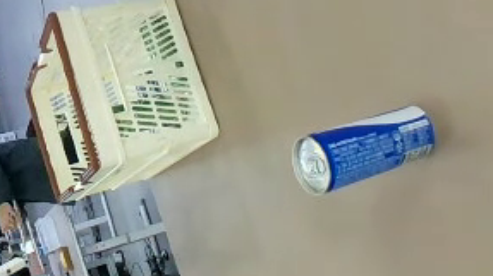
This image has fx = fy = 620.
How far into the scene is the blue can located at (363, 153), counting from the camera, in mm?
Depth: 534 millimeters.
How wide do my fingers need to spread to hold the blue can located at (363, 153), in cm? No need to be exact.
Roughly 5 centimeters.
